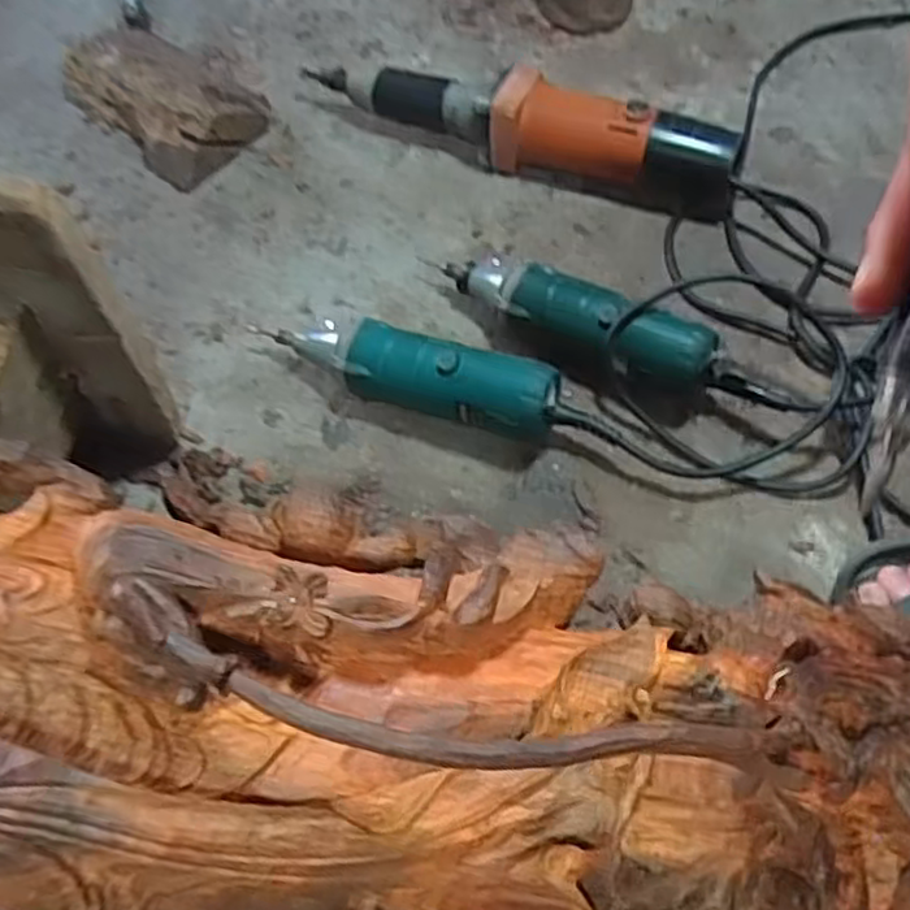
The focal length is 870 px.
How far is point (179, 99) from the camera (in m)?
0.788
